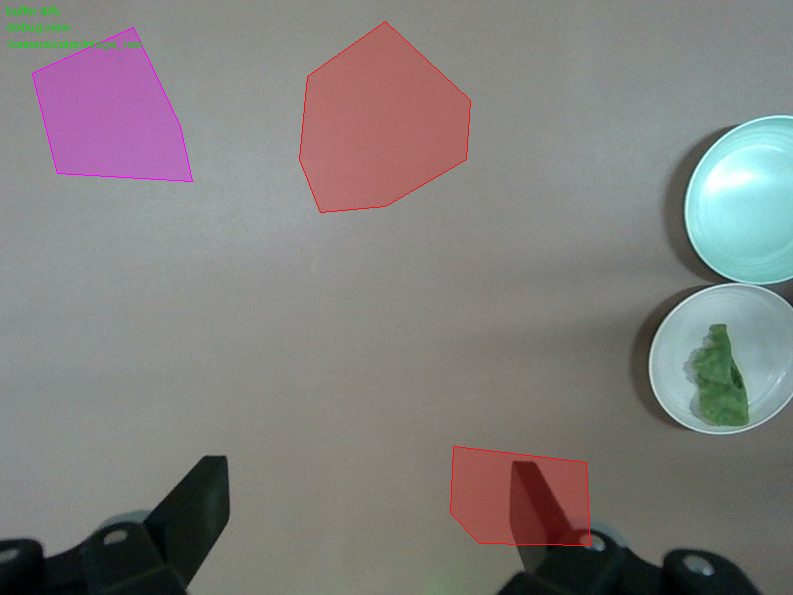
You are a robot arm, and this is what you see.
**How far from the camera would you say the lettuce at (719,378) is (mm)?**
600

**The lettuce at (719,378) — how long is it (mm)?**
123

